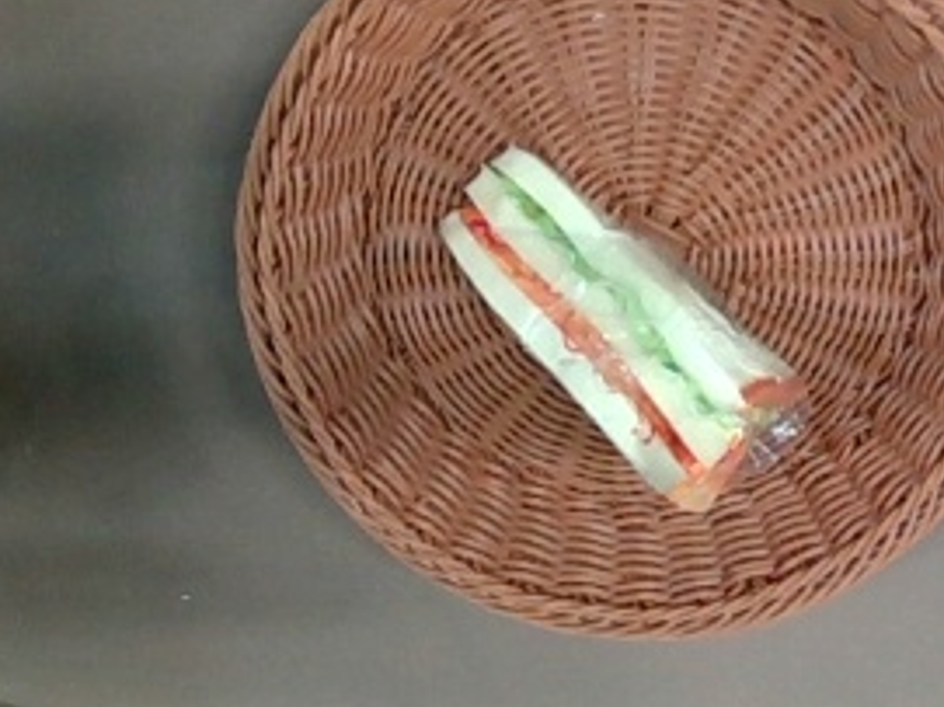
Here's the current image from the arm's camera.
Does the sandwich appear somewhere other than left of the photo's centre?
yes
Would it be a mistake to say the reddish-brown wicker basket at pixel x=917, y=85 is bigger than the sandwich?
no
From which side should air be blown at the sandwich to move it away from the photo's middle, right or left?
left
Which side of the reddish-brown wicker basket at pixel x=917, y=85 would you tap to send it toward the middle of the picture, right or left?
right
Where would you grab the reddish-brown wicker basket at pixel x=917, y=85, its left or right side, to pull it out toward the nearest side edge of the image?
right
